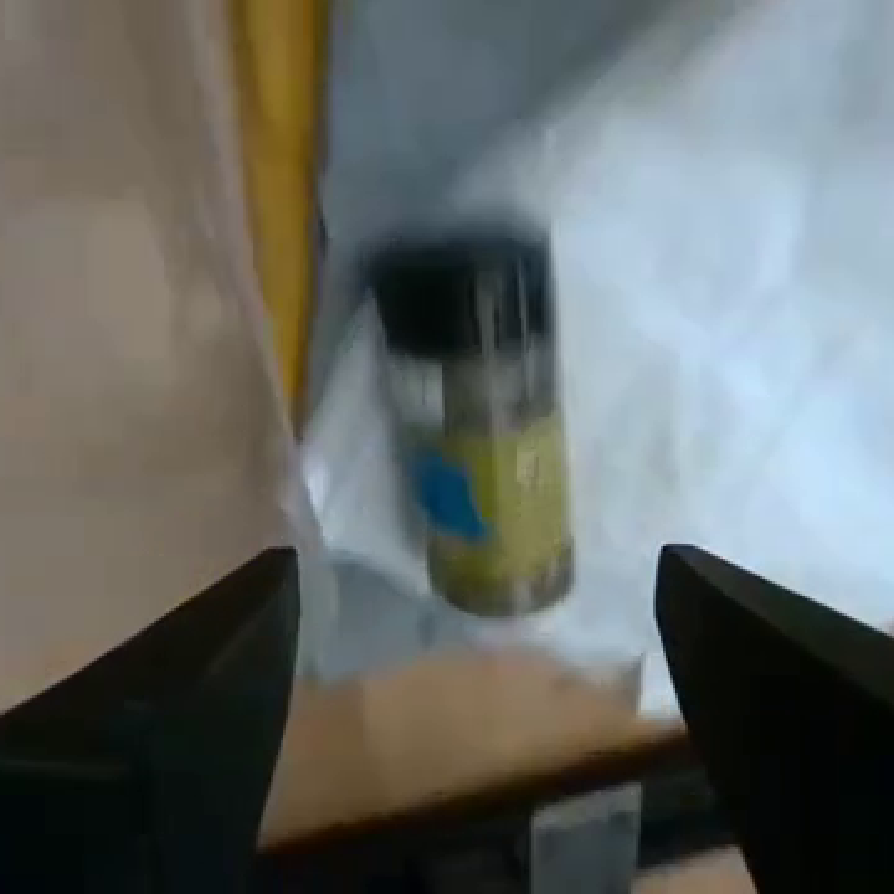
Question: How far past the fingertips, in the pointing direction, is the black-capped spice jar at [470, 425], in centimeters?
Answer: Close to 9.7 centimeters.

